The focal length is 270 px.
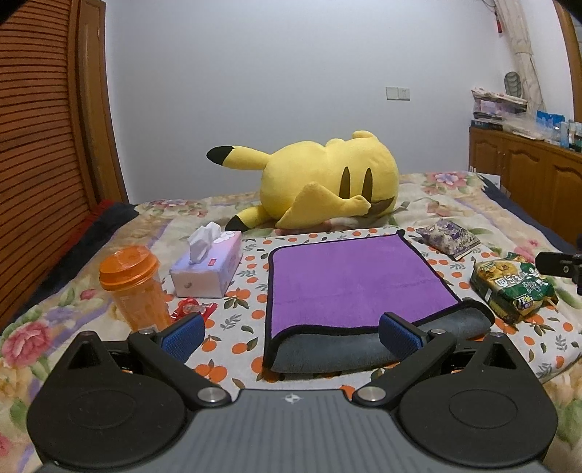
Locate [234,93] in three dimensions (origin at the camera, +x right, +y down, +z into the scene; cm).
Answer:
(-36.7, -98.1, 144.2)

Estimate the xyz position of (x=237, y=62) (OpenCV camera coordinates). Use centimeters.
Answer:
(-34.8, -116.7, 134.7)

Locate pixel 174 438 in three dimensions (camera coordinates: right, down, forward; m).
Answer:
(-0.025, 0.038, 0.042)

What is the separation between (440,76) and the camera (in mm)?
1363

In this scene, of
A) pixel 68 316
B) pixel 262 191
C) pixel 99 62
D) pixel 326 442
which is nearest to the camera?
pixel 326 442

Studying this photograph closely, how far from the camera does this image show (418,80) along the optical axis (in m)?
1.394

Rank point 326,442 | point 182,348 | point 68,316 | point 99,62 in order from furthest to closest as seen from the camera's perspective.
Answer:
point 99,62
point 68,316
point 182,348
point 326,442

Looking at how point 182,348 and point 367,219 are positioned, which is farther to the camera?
point 367,219

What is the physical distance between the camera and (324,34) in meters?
1.274

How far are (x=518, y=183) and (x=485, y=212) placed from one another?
884mm

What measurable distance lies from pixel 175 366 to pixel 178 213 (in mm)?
887

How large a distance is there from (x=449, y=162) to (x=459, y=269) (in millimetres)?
1617

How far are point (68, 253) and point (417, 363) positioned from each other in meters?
0.803

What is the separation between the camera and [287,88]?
1.444 m

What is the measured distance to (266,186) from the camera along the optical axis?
2.211 feet

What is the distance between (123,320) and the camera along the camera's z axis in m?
0.403

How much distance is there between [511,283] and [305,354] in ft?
1.066

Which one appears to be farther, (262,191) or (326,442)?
(262,191)

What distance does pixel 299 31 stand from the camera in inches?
49.74

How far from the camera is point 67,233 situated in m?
0.600

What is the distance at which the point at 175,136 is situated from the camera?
1.540 m

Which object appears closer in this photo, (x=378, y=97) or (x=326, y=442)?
(x=326, y=442)

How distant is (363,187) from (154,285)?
0.538m
